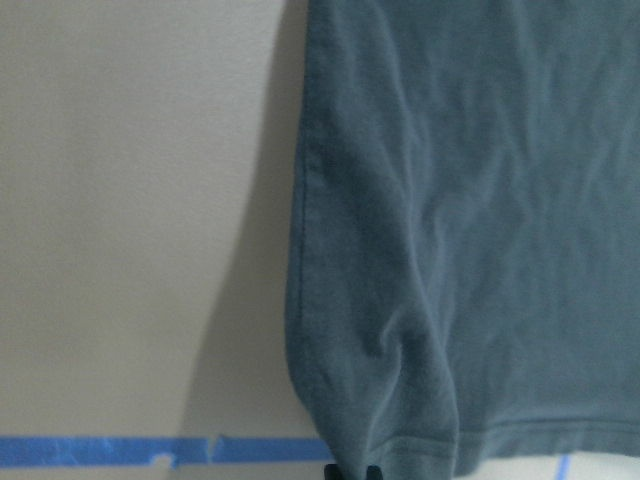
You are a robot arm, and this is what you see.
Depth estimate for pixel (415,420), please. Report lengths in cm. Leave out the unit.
21.0

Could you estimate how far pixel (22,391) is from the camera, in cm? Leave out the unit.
15.7

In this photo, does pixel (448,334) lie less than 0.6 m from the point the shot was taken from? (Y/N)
Y

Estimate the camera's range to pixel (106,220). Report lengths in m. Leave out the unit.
0.163

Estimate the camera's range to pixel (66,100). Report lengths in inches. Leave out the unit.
6.0

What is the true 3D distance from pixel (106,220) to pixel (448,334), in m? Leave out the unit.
0.170

